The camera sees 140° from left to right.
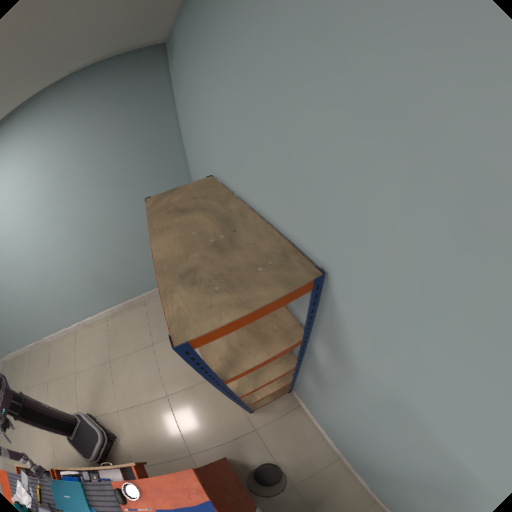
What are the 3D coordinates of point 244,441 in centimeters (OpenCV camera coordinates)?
(-9.1, 147.1, 120.8)

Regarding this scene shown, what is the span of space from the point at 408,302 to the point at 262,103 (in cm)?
56.5

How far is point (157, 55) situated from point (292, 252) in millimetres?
1911

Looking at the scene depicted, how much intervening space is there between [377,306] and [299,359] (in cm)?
63.7

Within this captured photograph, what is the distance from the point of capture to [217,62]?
524 mm

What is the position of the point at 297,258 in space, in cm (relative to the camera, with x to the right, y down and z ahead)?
(11.2, 0.7, 56.0)

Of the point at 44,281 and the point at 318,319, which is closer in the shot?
the point at 318,319

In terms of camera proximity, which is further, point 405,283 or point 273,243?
point 273,243

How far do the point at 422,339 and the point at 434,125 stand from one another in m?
0.353

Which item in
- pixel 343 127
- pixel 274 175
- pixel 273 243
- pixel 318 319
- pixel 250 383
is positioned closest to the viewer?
pixel 343 127

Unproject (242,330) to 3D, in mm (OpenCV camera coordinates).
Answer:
(-53, 292, 788)

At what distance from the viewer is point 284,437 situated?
1.212 metres

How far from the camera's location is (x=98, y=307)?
2077mm

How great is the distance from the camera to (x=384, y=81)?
0.179 m

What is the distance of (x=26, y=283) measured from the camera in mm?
1351

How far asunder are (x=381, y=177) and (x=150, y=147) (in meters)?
1.854

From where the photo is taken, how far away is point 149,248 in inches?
81.13

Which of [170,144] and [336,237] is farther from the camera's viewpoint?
[170,144]

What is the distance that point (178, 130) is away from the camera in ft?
5.042

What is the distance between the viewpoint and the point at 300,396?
1.358 meters

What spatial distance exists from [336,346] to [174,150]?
1.893m

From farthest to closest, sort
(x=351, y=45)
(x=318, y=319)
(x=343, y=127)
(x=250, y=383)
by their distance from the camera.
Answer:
(x=250, y=383) > (x=318, y=319) > (x=343, y=127) > (x=351, y=45)

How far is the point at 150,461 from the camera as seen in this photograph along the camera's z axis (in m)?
1.005
